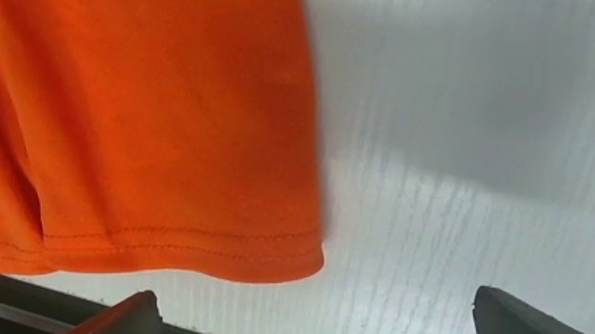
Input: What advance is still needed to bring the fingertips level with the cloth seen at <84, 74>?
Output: about 8.1 centimeters
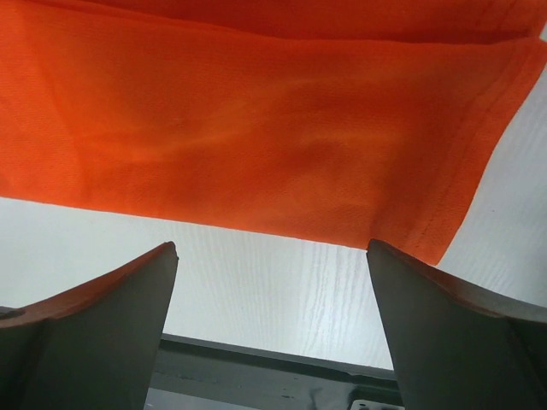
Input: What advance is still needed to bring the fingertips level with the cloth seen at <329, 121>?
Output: about 3.3 centimeters
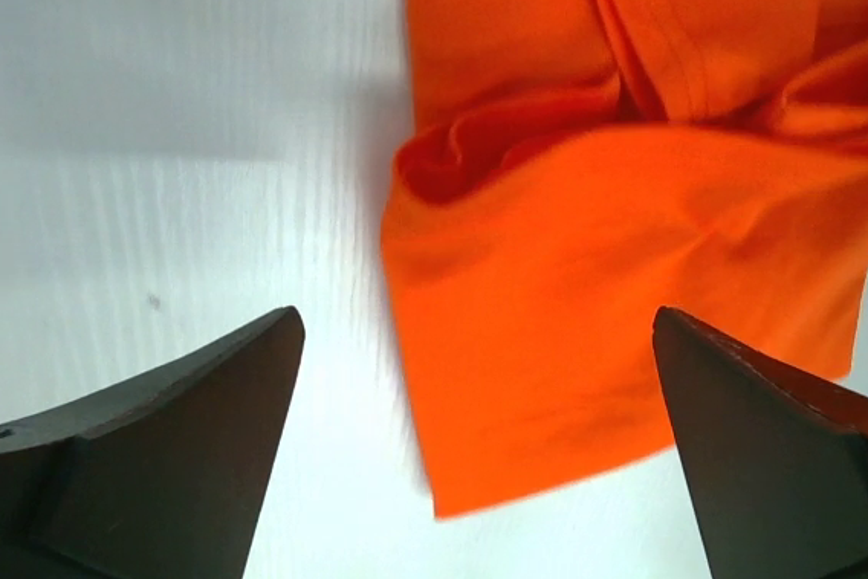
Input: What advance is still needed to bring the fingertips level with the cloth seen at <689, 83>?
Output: about 8.4 centimeters
